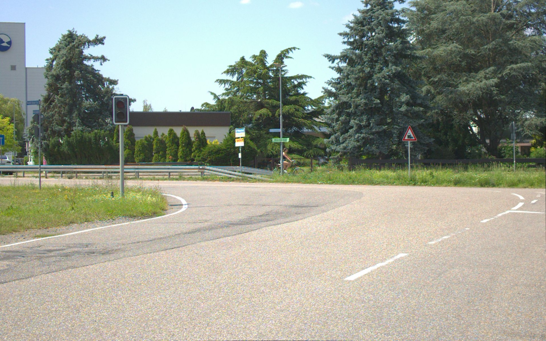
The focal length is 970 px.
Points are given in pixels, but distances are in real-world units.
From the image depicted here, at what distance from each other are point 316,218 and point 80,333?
42.7 ft

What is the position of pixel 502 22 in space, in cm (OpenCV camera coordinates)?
(1634, -1021, 6893)

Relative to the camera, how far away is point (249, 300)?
381 inches

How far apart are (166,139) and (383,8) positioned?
55.7 feet

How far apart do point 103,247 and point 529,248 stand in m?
6.47

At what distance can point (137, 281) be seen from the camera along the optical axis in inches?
429

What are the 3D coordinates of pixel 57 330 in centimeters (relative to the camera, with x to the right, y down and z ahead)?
(-174, 133, 793)

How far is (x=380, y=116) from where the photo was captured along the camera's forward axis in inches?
2564

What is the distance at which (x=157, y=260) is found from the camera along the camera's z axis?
12808mm

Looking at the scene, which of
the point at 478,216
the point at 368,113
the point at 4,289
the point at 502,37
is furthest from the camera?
the point at 502,37

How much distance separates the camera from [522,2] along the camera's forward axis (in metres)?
72.4

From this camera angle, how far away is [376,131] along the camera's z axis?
64.7m

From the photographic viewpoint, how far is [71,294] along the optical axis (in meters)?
9.85

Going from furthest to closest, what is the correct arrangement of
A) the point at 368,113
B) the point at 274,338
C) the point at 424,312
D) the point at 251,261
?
the point at 368,113, the point at 251,261, the point at 424,312, the point at 274,338

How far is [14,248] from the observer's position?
1461 cm

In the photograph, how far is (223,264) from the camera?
12482mm

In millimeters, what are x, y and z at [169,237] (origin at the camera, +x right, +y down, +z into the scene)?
(-1701, 1167, 16217)

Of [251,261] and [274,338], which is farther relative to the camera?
[251,261]

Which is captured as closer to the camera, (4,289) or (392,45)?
(4,289)

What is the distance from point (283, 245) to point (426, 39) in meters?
59.6

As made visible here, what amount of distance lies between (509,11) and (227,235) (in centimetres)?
5549

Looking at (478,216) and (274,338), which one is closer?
(274,338)

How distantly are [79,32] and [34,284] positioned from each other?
62.4 m
